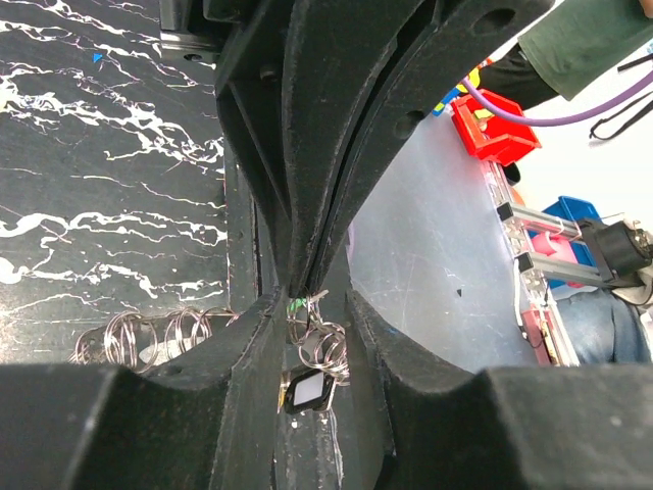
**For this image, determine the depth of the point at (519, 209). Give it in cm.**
The depth is 77.4 cm.

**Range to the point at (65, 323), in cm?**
It's roughly 31.2 cm from the lens.

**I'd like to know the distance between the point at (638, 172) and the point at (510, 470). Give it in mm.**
About 2476 mm, straight-line.

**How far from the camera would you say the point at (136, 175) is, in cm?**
The depth is 40.0 cm.

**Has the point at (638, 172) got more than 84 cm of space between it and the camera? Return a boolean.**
true

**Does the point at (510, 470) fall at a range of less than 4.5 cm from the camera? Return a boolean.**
true

